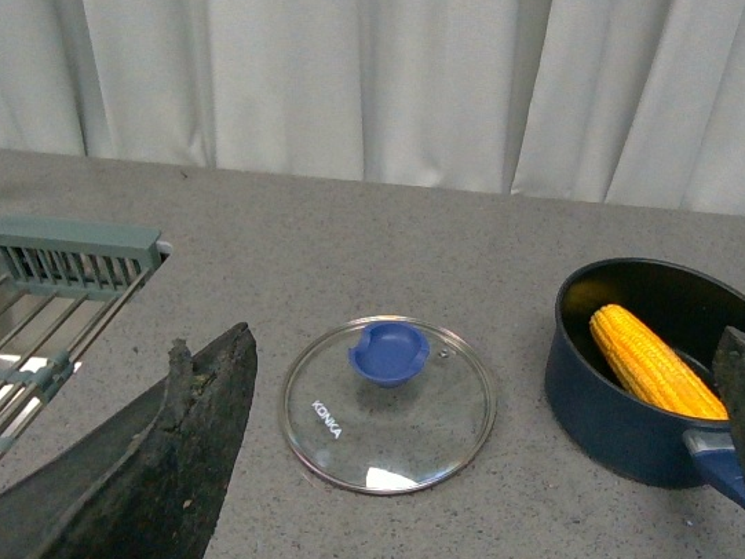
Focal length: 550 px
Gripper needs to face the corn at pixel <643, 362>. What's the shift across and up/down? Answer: 6 inches to the right / 8 inches down
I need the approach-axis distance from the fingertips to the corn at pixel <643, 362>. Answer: 9 inches
